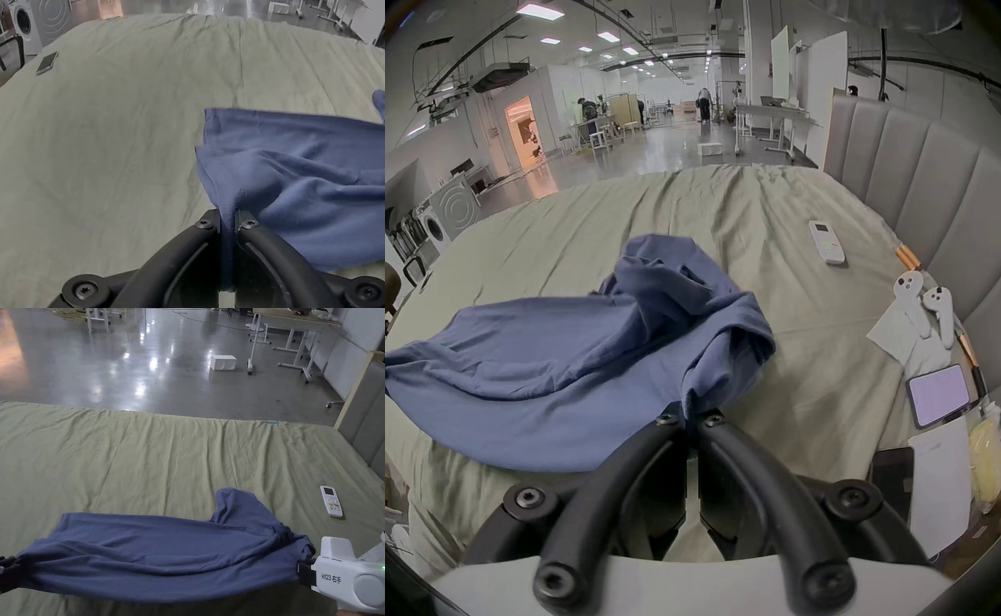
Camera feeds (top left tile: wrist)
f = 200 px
Camera distance of pixel <124, 13>, in mm? around 2584 millimetres
Checking: how far is pixel <59, 195> from my camera right now, in mm? around 284 millimetres
what is distance of pixel <188, 224> to the camera
I need it in mm. around 255 millimetres
Which has more distance from the camera: pixel <352, 45> or pixel <381, 209>? pixel <352, 45>
Work out how far pixel <130, 51> is from the camera's viewpoint. I need it in mm. around 542 millimetres
the camera and pixel <81, 226> less than 200 millimetres apart? Answer yes or no. no
